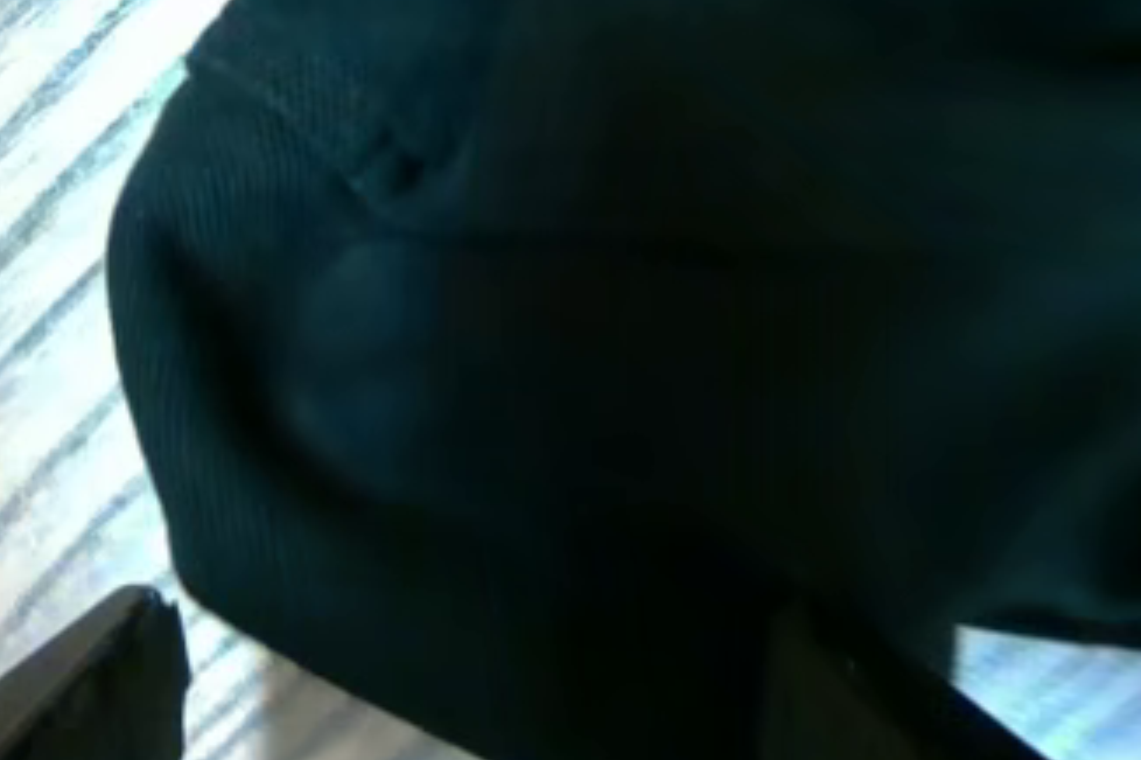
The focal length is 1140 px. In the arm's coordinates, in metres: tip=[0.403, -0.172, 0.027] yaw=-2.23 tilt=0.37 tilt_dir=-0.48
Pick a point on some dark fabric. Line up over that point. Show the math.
Dark fabric: at (866, 197)
Going straight down, the gripper lands at: (475, 606)
Gap right in the picture ≈ 0.035 m
Gap up in the picture ≈ 0.038 m
Picture right, in the arm's axes = (cos(yaw), sin(yaw)) = (cos(-2.23), sin(-2.23)) = (-0.612, -0.790)
Picture up, in the arm's axes = (-sin(yaw), cos(yaw)) = (0.790, -0.612)
Move = gap right × picture right + gap up × picture up = 0.035 × (-0.612, -0.790) + 0.038 × (0.790, -0.612) = (0.009, -0.051) m
New position = tip + move = (0.403, -0.172) + (0.009, -0.051) = (0.412, -0.223) m
Length of the move = √(0.009² + (-0.051)²) = 0.052 m
Lined up before moving (within 0.02 m)? 0.052 ≥ 0.02, so no
